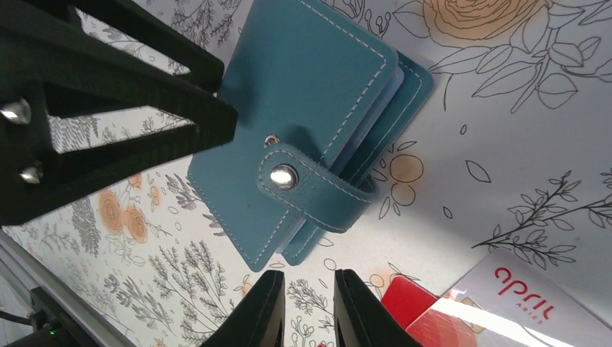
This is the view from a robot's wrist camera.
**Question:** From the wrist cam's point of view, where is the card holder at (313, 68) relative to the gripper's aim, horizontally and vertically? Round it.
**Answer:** left: 0 inches and up: 2 inches

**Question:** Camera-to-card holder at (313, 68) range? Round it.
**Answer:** 4 inches

